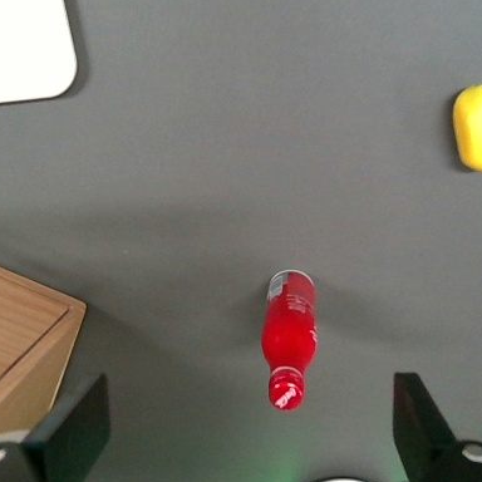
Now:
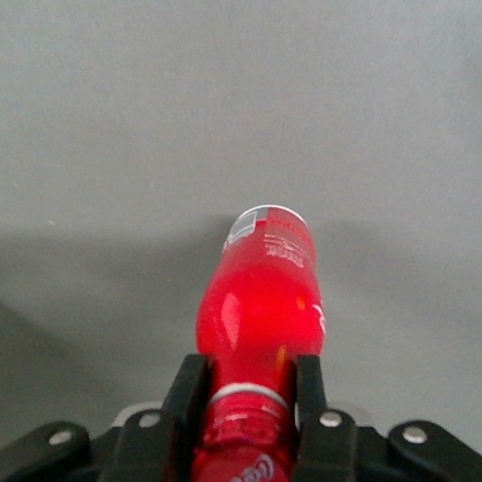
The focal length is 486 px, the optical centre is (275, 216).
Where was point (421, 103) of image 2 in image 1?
[375, 147]
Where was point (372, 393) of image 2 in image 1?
[362, 352]
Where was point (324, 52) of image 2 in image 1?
[301, 119]
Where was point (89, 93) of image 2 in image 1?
[142, 163]
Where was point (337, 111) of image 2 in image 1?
[315, 158]
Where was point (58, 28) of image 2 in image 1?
[117, 122]
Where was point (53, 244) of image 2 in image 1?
[128, 266]
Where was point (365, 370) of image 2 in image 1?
[356, 337]
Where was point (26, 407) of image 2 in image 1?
[121, 377]
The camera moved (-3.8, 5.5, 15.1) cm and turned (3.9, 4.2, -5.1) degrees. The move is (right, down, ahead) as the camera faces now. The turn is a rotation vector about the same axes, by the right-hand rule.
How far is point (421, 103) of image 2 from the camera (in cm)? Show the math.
Same point in image 1: (375, 147)
Lens distortion: small
Corrected for the turn = (375, 147) rotated by (-3.9, -4.2, 5.1) degrees = (342, 188)
Parallax in y = 188 - 103 = 85 px
Pixels from centre = 188 - 216 = -28 px
Depth = (focal length * move down - pixels from centre * move ahead) / parallax = (486 * 5.5 - (-28) * 15.1) / 85 = (2673 - (-422.8)) / 85 = 3095.8 / 85 = 36.4 cm
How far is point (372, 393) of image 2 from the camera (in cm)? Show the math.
Same point in image 1: (362, 352)
Lens distortion: small
Corrected for the turn = (362, 352) rotated by (-3.9, -4.2, 5.1) degrees = (313, 393)
Parallax in x = 313 - 372 = -59 px
Pixels from centre = 313 - 275 = 38 px
Depth = (focal length * move right - pixels from centre * move ahead) / parallax = (486 * (-3.8) - 38 * 15.1) / (-59) = (-1846.8 - 573.8) / (-59) = -2420.6 / (-59) = 41.0 cm
